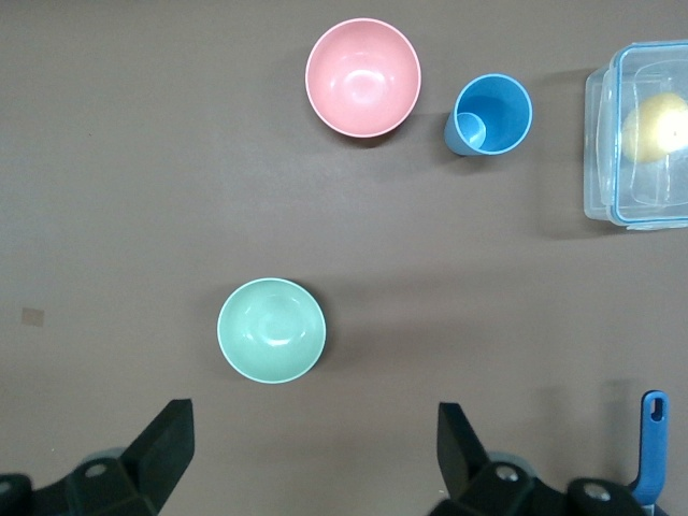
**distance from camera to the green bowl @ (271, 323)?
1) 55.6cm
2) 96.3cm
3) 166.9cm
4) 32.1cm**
1

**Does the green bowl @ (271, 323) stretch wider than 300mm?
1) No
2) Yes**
1

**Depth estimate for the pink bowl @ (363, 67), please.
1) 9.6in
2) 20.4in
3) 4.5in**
2

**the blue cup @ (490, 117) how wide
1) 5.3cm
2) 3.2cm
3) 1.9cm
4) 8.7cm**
4

